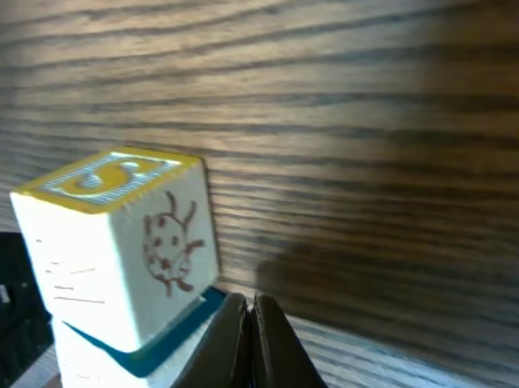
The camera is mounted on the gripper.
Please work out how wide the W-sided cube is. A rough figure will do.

39 millimetres

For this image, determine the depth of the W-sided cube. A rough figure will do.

79 millimetres

